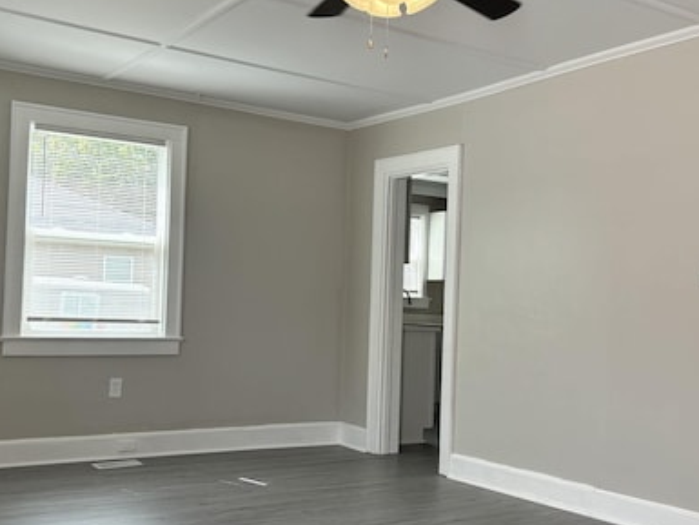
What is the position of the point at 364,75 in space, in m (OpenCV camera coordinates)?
(0.09, -1.08, 4.94)

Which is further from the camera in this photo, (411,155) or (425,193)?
(425,193)

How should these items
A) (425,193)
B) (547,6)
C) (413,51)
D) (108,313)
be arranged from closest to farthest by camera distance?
(547,6) < (413,51) < (108,313) < (425,193)

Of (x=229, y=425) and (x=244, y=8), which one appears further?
(x=229, y=425)

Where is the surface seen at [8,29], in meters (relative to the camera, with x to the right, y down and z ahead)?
(-1.74, -1.18, 4.45)

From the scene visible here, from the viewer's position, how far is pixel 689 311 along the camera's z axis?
387 centimetres

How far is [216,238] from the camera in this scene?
587cm

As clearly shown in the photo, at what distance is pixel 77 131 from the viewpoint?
17.8 ft

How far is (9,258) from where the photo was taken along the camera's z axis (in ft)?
16.9

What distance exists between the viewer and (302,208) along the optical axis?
6.23 metres

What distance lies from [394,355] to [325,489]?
148 cm

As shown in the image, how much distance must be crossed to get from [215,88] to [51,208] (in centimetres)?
126

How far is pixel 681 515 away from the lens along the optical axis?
3.81 metres

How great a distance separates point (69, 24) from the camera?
4295mm

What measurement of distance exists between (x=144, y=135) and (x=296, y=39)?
171 centimetres

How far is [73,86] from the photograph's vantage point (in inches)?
213

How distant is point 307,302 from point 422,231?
7.20 feet

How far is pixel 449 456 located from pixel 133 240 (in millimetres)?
2473

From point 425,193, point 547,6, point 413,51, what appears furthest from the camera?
point 425,193

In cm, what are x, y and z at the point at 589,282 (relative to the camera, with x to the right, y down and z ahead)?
(126, 11, 439)

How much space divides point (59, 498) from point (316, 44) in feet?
8.80

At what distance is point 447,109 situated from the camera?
18.0 ft

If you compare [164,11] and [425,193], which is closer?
[164,11]
